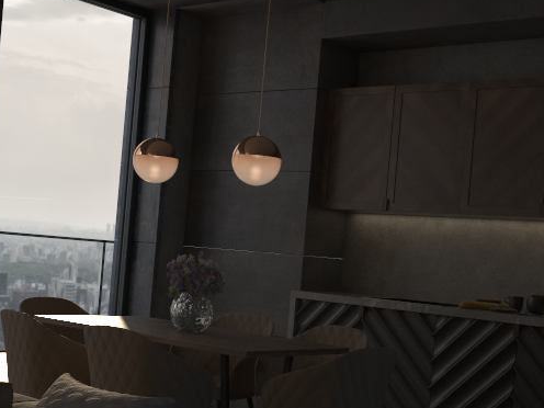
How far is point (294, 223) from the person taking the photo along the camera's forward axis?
6.97 metres

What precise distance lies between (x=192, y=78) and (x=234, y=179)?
3.01 feet

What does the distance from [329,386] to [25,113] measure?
12.1 feet

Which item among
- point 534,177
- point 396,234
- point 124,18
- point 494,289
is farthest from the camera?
point 124,18

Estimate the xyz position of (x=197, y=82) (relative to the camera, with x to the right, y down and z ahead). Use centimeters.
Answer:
(-59, -96, 772)

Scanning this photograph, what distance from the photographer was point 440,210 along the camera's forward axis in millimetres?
6389

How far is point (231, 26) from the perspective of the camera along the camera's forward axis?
754 cm

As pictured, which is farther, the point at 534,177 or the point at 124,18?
the point at 124,18

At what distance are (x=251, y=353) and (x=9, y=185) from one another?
10.5 ft

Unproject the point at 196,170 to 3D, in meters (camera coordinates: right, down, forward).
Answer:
(-0.59, -0.26, 7.63)

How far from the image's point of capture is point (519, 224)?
6.41 meters

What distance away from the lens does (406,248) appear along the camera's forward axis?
6931 millimetres

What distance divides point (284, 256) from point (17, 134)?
6.79ft

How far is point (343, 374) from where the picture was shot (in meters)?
3.97

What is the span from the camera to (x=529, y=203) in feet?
19.7

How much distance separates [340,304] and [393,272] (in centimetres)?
61

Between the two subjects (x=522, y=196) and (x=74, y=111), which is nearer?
(x=522, y=196)

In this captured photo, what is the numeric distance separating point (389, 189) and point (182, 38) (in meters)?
2.12

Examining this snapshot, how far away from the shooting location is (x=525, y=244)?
6.36 m

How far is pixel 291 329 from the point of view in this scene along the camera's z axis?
6761 millimetres

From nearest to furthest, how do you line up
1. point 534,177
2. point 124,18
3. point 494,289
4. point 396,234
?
point 534,177 → point 494,289 → point 396,234 → point 124,18

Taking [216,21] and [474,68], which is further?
[216,21]

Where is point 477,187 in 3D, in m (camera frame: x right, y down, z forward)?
(1.32, -0.11, 6.24)
